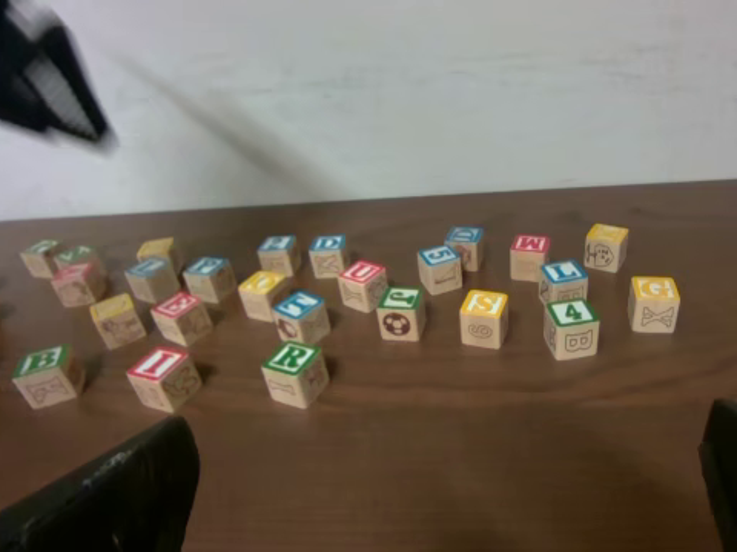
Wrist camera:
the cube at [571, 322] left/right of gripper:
right
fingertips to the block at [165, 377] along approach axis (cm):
19.6
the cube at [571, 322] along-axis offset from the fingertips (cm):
22.3
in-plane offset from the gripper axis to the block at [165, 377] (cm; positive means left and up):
(+18.2, -12.8)
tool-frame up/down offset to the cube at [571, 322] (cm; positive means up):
-10.0
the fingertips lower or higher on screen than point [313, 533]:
higher
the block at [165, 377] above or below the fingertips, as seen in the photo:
above
